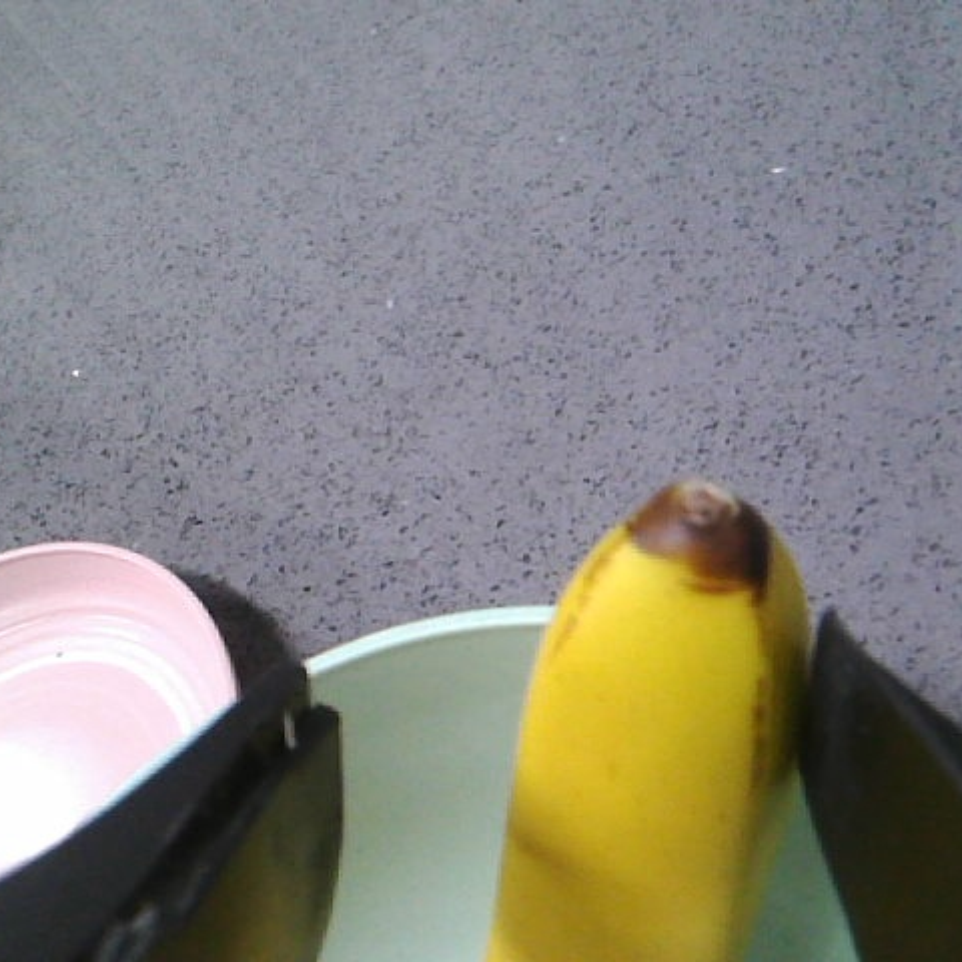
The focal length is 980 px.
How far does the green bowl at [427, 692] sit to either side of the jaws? left: 1.0 inches
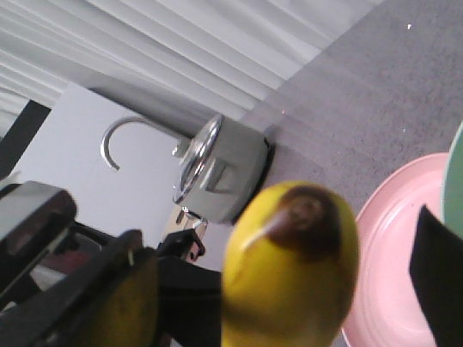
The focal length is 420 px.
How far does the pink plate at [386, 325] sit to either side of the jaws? right: 3.9 inches
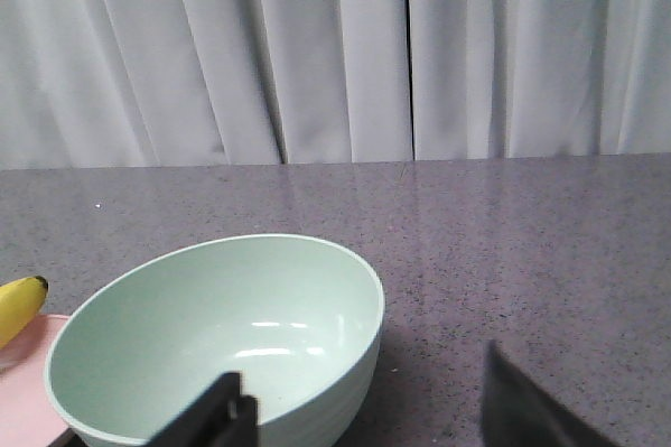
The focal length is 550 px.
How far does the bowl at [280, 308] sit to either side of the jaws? left: 2.5 inches
